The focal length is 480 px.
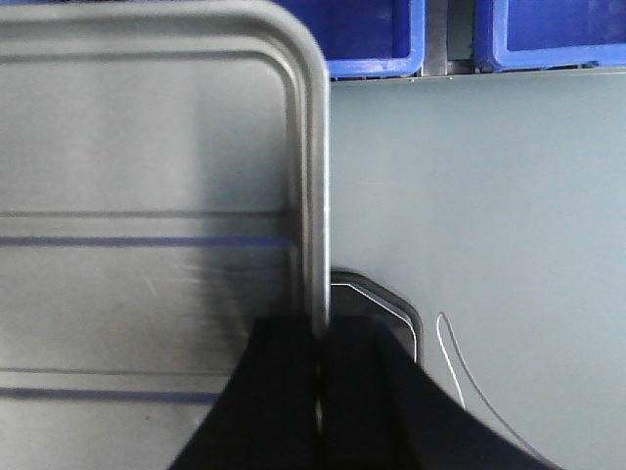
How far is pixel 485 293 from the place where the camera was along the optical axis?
937 millimetres

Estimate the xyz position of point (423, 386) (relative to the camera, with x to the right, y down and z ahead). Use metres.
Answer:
(0.019, 0.030, 0.086)

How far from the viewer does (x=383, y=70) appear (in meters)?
0.575

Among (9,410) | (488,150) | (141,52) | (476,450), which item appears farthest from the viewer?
(488,150)

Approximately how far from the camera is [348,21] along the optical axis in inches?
31.73

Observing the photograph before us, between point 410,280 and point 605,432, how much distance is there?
525 mm

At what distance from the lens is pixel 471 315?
0.929 meters

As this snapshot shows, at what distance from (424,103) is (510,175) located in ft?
0.712

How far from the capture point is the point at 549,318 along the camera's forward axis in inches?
37.25

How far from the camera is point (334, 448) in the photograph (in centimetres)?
7.8

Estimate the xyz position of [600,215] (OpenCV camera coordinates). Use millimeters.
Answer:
(549, -3, 937)

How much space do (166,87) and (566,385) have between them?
3.513 feet

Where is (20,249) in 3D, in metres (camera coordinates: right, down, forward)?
(-0.075, 0.008, 0.125)

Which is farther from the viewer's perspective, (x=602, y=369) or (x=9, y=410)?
(x=602, y=369)

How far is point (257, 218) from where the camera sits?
11.9 cm

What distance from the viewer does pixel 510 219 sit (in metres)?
0.933

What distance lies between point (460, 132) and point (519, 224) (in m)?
0.210

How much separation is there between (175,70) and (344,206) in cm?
93.3

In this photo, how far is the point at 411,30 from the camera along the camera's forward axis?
590 millimetres

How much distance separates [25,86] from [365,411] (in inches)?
4.16

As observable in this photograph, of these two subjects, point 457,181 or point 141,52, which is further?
point 457,181

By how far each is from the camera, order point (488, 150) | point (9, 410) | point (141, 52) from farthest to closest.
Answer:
point (488, 150) > point (9, 410) > point (141, 52)

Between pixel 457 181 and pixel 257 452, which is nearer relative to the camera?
pixel 257 452
